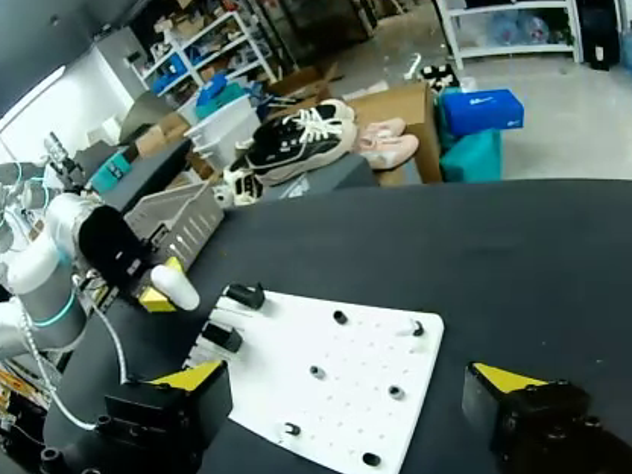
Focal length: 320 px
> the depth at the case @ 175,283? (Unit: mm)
~290 mm.
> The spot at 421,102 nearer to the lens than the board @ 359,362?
No.
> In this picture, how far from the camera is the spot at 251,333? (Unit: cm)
~36.1 cm.
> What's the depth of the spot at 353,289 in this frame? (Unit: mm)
~346 mm.
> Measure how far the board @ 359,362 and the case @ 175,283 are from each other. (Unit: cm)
~19.0 cm.
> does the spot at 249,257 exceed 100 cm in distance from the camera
No.
